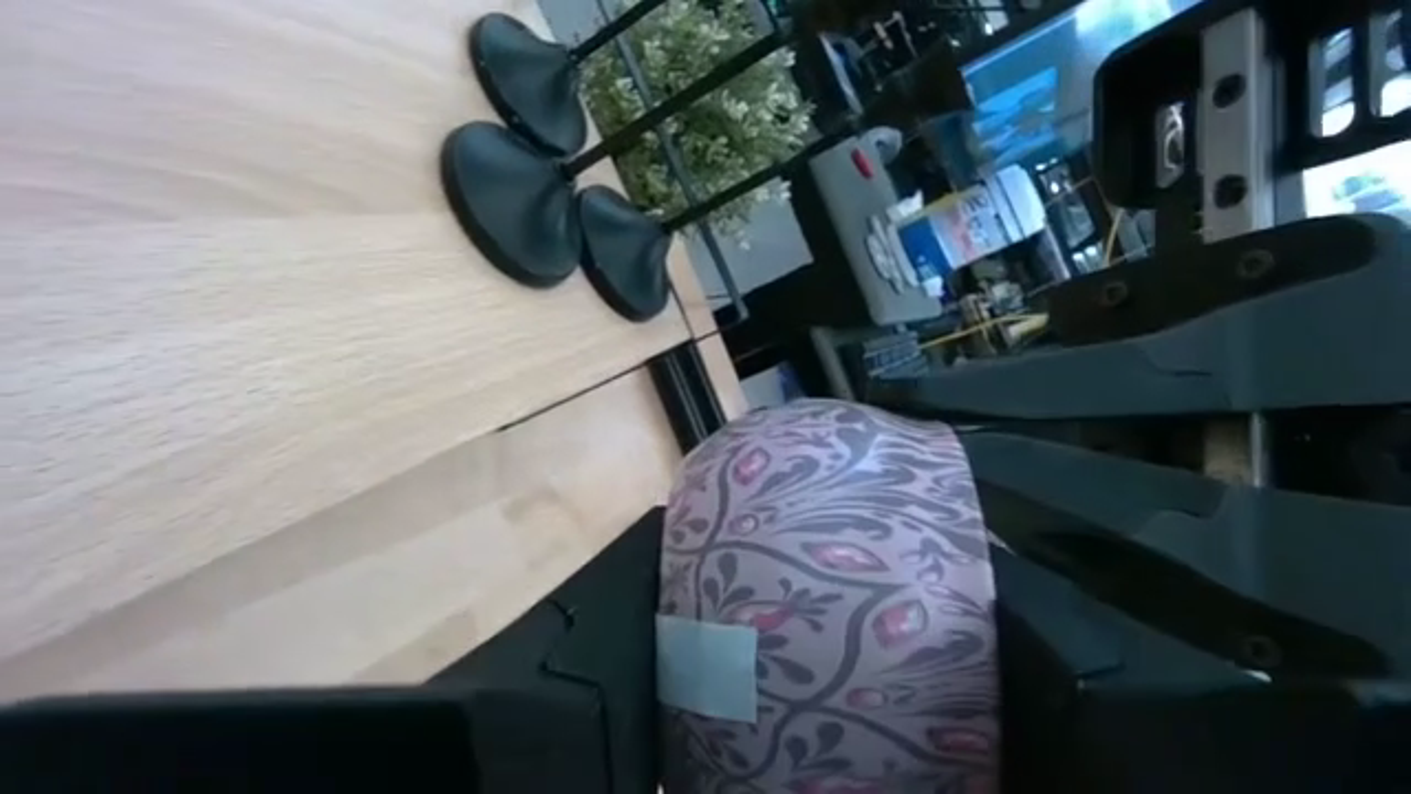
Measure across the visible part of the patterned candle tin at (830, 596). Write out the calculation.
Physical span ~ 3.6 cm
Edges: (660, 596), (995, 596)
Span in the image = 995 - 660 = 335 px
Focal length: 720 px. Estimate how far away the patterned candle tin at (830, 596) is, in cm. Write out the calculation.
Distance from the camera = focal length * physical span / span in the image = 720 * 3.6 / 335 = 7.7 cm
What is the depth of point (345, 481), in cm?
18.0
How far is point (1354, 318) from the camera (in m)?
0.102
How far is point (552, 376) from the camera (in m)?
0.269
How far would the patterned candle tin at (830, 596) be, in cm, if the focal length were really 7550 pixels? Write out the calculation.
Distance from the camera = focal length * physical span / span in the image = 7550 * 3.6 / 335 = 81.1 cm
